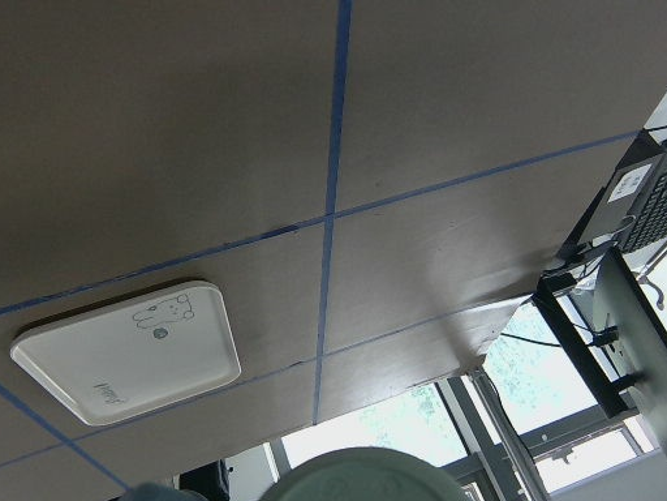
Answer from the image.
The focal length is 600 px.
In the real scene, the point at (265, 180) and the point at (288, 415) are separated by 73.6 centimeters, point to point.
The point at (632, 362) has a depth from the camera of 107.5 centimeters.
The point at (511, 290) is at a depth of 103.0 centimeters.
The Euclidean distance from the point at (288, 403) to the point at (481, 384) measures 49.4 centimeters.
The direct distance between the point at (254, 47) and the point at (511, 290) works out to 73.7 centimeters.
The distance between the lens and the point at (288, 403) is 111.1 centimeters.
